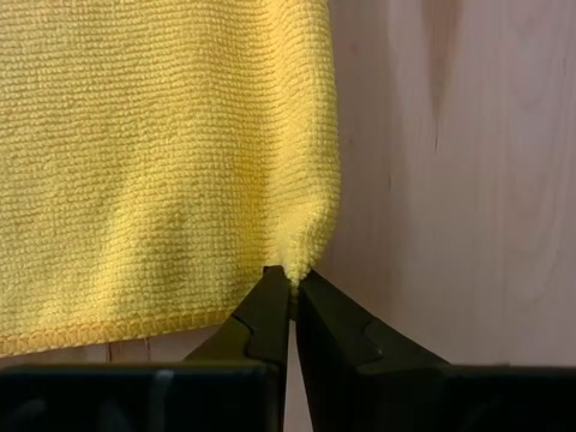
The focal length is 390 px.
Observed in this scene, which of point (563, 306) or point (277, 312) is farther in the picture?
point (563, 306)

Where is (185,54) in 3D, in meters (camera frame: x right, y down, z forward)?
(-0.029, -0.045, 0.107)

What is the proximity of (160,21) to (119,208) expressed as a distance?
54 mm

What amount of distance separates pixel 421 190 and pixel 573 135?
6.1cm

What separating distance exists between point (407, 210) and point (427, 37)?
0.06 m

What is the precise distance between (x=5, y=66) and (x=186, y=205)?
61mm

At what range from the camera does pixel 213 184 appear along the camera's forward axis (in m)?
0.11

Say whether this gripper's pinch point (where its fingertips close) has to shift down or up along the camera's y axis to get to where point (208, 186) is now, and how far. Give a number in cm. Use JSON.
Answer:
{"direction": "up", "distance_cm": 2.8}

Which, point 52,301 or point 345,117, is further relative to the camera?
point 345,117

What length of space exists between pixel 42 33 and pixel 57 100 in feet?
0.06

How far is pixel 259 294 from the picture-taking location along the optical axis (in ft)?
0.27

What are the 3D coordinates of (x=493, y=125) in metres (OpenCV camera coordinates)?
(0.068, -0.030, 0.134)

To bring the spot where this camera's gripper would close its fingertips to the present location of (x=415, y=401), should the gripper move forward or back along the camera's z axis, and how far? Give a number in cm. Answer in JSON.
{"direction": "back", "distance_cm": 6.8}

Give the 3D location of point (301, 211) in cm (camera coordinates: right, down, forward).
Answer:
(0.4, -0.1, 10.8)

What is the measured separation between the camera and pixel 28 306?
9.7cm

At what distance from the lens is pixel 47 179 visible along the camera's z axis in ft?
0.33

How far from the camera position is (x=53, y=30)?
0.331ft

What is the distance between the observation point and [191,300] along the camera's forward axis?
104 mm

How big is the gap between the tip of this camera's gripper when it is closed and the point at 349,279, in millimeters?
20

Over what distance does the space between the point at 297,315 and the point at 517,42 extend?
12.1cm

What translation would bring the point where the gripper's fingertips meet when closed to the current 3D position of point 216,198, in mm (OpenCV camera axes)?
(-22, -25, -3)

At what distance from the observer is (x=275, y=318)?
0.07 m

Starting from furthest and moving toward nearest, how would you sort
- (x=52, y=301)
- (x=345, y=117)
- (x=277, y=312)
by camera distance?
(x=345, y=117), (x=52, y=301), (x=277, y=312)

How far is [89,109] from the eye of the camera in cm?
10.3

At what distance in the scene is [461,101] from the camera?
13.1 cm

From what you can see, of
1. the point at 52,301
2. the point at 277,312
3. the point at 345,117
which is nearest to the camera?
the point at 277,312

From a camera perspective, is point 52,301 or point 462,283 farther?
point 462,283
